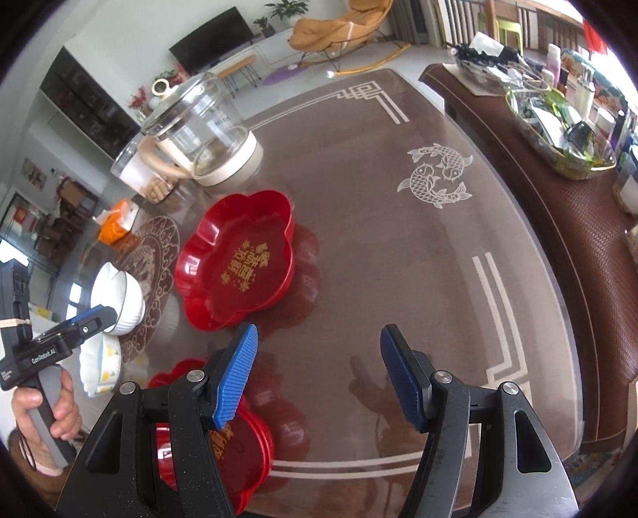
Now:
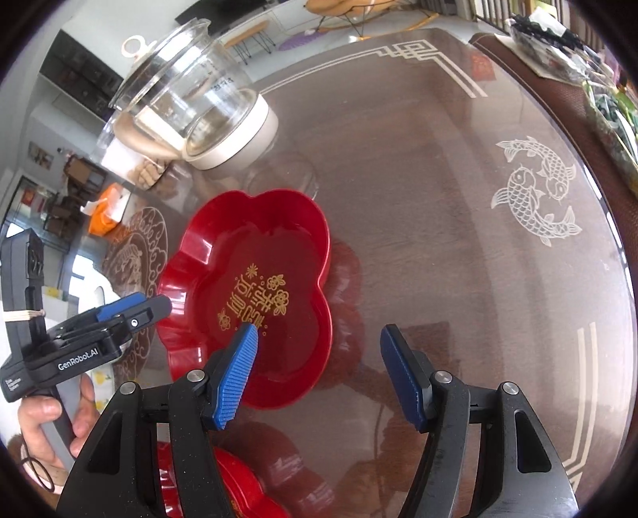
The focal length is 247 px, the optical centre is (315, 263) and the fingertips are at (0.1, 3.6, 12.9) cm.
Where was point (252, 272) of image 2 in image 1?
[246, 245]
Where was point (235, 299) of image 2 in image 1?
[234, 263]
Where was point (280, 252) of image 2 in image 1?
[265, 230]
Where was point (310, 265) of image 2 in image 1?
[282, 235]
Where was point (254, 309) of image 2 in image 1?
[247, 266]
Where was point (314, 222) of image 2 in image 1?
[286, 208]
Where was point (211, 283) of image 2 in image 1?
[216, 257]
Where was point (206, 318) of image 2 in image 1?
[212, 280]
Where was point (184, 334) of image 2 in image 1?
[195, 290]
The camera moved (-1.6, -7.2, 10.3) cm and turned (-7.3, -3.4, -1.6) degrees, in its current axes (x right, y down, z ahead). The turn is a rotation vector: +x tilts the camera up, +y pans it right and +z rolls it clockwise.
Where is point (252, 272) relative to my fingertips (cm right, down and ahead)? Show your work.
Match in image 1: (246, 245)
Lens distortion: small
Without the rotation = (246, 245) rotated by (7.3, 3.4, 1.6) degrees = (261, 212)
Shift in y = 212 - 272 = -60 px
Pixels from centre = 212 - 263 = -51 px
Depth = (focal length * move down - pixels from centre * move ahead) / shift = (247 * (-7.2) - (-51) * 10.3) / (-60) = (-1778.4 - (-525.3)) / (-60) = -1253.1 / (-60) = 20.9 cm
Right of the camera = (x - centre x) * depth / focal length = (252 - 315) * 20.9 / 247 = -5.3 cm
Down from the camera = (y - centre y) * depth / focal length = (272 - 263) * 20.9 / 247 = 0.8 cm
Offset = (right, down, depth) - fingertips = (-5.3, 0.8, 20.9) - (0.1, 3.6, 12.9) = (-5.4, -2.8, 8.0) cm
Would closing now pinch that exact spot? no
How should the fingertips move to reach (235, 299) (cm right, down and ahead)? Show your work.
Match in image 1: (234, 263)
Lens distortion: small
Without the rotation = (234, 263) rotated by (7.3, 3.4, 1.6) degrees = (250, 230)
Shift in y = 230 - 299 = -69 px
Pixels from centre = 230 - 263 = -33 px
Depth = (focal length * move down - pixels from centre * move ahead) / shift = (247 * (-7.2) - (-33) * 10.3) / (-69) = (-1778.4 - (-339.9)) / (-69) = -1438.5 / (-69) = 20.8 cm
Right of the camera ~ -7.1 cm
Down from the camera ~ 3.2 cm
Offset = (right, down, depth) - fingertips = (-7.1, 3.2, 20.8) - (0.1, 3.6, 12.9) = (-7.2, -0.4, 7.9) cm
Would closing now pinch that exact spot? no
